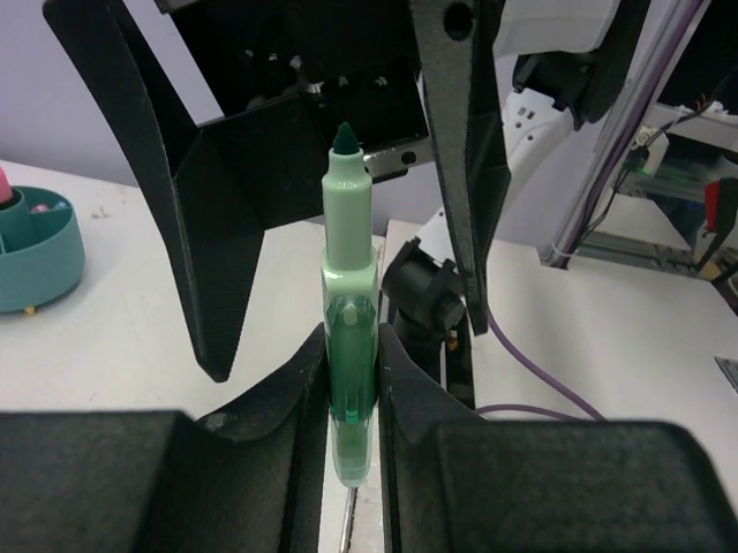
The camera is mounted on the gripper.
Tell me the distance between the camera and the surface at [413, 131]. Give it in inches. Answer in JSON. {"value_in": 6.7}
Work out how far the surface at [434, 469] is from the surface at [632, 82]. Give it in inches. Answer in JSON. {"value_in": 28.9}
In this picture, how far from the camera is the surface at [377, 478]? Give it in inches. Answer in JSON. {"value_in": 16.9}
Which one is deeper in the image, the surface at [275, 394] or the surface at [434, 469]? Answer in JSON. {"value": "surface at [275, 394]"}
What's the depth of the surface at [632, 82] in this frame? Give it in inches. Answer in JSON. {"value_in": 24.2}
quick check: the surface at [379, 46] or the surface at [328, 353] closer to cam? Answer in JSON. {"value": "surface at [328, 353]"}
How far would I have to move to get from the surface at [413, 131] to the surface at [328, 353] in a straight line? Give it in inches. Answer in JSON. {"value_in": 3.8}
